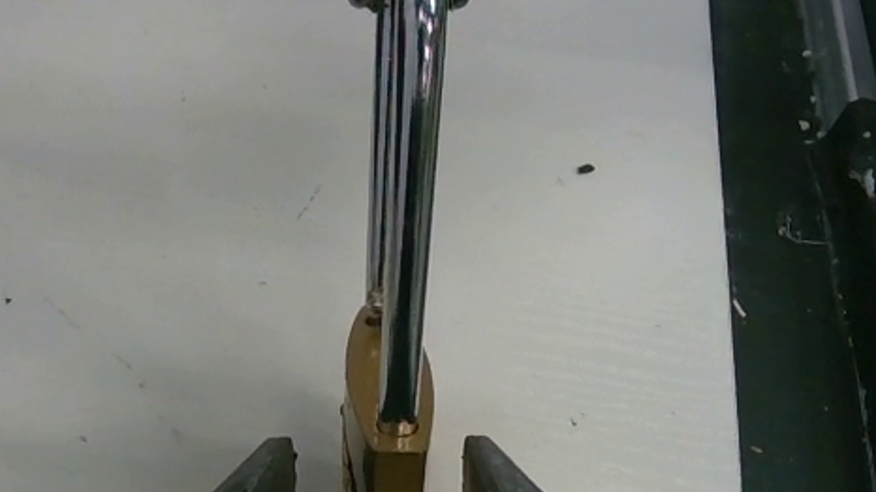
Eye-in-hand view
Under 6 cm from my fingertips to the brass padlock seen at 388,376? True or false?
true
